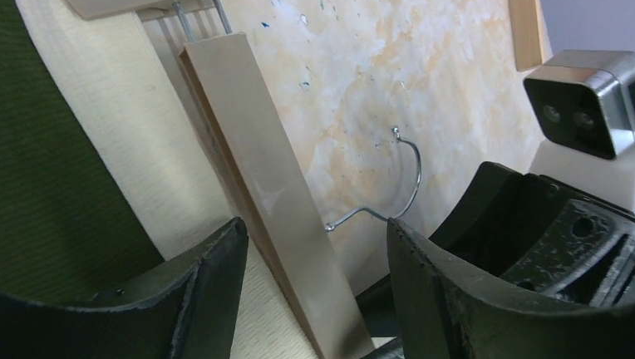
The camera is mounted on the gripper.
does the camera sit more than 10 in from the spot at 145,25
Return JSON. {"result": false}
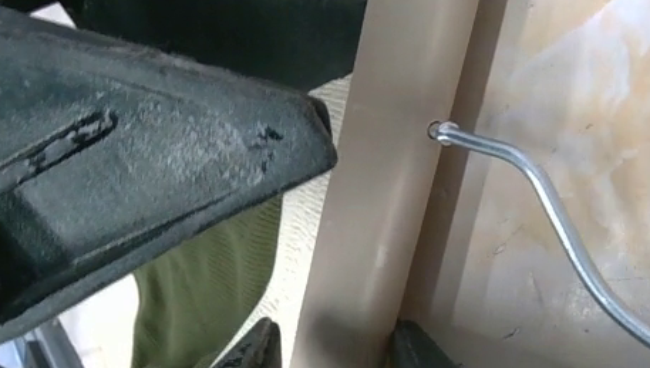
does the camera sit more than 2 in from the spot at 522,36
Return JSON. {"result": true}
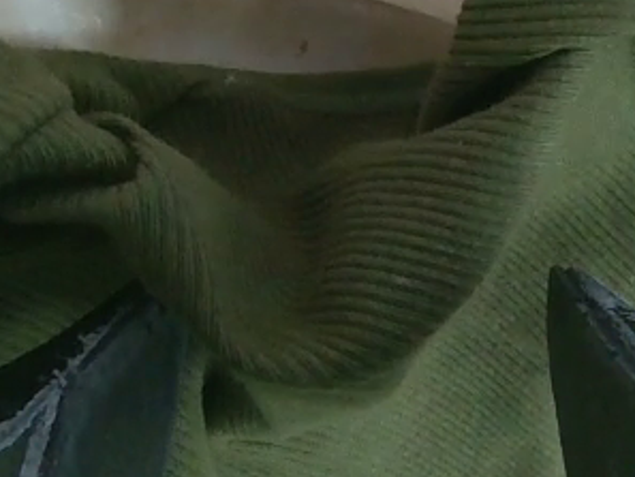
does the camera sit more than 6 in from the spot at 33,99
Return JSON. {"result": false}
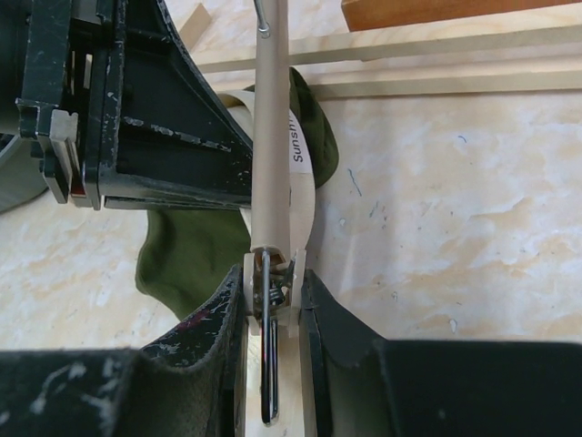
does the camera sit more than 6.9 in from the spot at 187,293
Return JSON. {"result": true}
